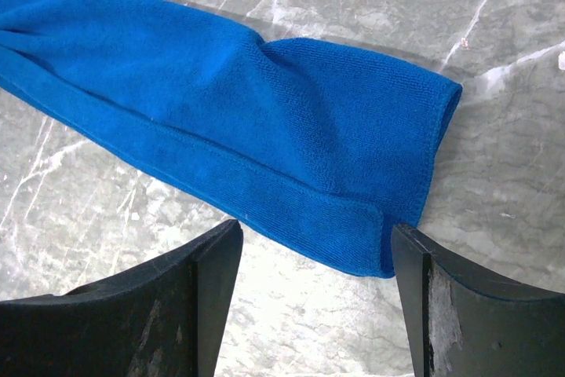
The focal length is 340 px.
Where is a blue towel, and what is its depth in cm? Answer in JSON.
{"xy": [289, 127], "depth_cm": 20.7}
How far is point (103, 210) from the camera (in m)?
0.30
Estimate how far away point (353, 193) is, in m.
0.20
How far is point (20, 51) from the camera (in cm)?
32.5
